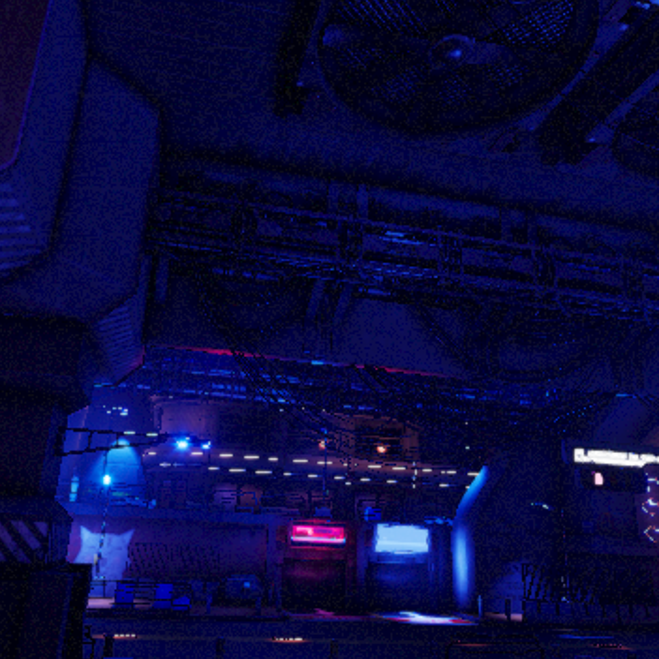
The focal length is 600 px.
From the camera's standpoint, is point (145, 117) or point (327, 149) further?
point (327, 149)

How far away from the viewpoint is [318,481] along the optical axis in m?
42.0

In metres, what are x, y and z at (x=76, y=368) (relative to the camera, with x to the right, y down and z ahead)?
(-5.03, 0.78, 11.57)

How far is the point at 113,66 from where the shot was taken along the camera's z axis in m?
12.5

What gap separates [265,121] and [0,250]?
699cm

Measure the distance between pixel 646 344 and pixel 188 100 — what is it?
50.4 ft

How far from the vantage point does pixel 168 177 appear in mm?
14906

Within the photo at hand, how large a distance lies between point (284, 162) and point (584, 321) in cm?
1126

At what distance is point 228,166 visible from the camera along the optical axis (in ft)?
51.0

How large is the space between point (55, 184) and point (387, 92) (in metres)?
6.69

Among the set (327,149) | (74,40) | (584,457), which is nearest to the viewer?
(74,40)

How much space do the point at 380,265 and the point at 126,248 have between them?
5.66m

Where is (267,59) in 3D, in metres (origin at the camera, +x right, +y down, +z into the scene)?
(-1.29, -5.49, 12.24)

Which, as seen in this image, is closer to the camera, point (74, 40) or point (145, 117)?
point (74, 40)

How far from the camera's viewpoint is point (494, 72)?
11.7 meters

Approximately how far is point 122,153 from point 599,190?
40.2 feet

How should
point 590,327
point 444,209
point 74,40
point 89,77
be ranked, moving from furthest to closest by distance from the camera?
1. point 590,327
2. point 444,209
3. point 89,77
4. point 74,40

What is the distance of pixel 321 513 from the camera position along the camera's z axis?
36221 mm

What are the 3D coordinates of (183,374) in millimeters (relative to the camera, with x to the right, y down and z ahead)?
(-7402, 2261, 29655)

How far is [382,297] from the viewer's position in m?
18.5

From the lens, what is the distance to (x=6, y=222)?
351 inches

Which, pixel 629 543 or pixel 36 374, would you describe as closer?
pixel 36 374

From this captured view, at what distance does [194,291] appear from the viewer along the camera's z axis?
1667 cm
